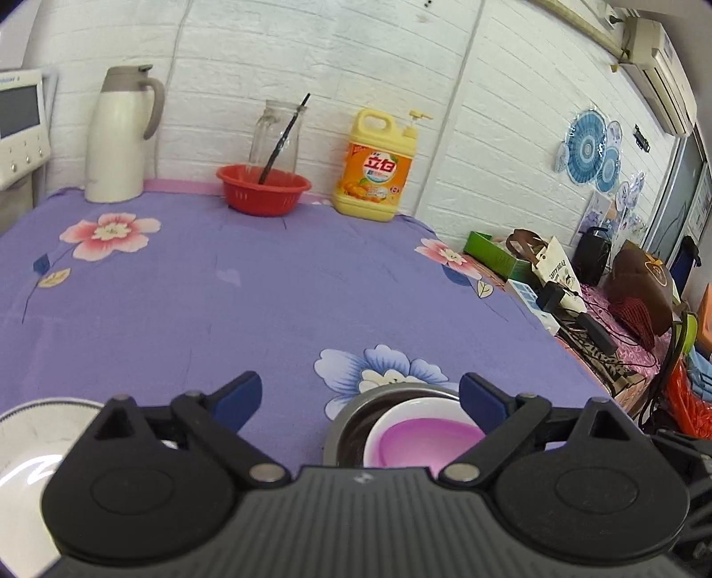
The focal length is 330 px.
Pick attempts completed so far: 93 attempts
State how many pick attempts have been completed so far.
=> 93 attempts
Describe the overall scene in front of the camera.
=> A table covered with a purple floral cloth stands against a white brick wall, with household containers along its far edge and dishes close to the black gripper. To the right is a cluttered area with bags and other belongings, below round blue decorations and an air conditioner on the wall.
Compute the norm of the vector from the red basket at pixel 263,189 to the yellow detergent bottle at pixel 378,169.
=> 255 millimetres.
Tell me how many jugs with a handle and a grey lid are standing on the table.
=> Just one
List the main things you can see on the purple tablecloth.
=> There is a white jug, a red basket, a clear glass jar, a yellow pump bottle, a white plate, and a grey round container with a white and pink dish in it.
